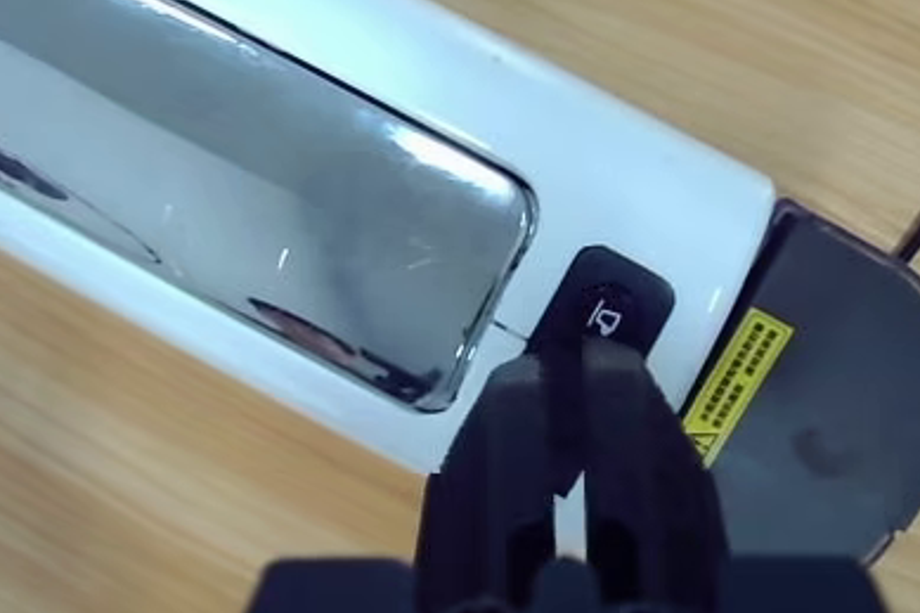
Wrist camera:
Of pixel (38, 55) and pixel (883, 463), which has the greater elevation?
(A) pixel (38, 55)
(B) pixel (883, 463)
(A) pixel (38, 55)
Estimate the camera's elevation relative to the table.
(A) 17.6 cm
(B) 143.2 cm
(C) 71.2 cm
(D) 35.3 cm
(D) 35.3 cm
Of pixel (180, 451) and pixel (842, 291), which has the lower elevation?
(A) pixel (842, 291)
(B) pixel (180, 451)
(B) pixel (180, 451)
